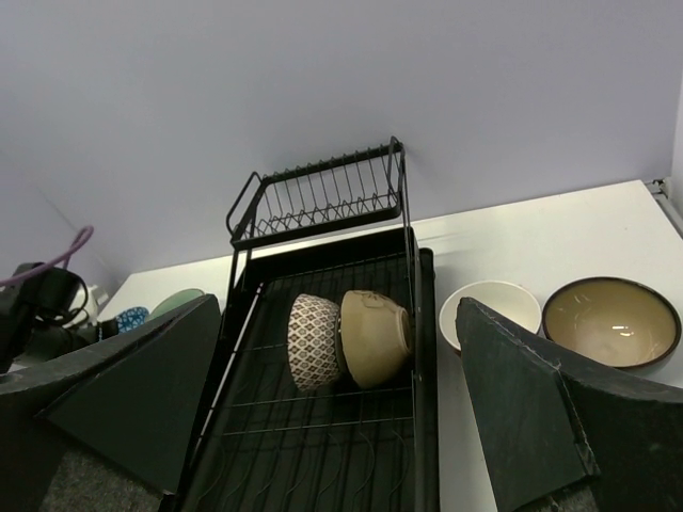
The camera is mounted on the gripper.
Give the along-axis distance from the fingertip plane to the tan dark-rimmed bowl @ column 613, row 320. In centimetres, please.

approximately 16.0 cm

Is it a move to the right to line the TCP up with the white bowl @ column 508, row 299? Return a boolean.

true

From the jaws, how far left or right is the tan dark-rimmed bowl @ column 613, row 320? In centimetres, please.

29.6 cm right

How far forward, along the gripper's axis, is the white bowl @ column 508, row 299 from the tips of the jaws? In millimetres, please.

approximately 212 mm

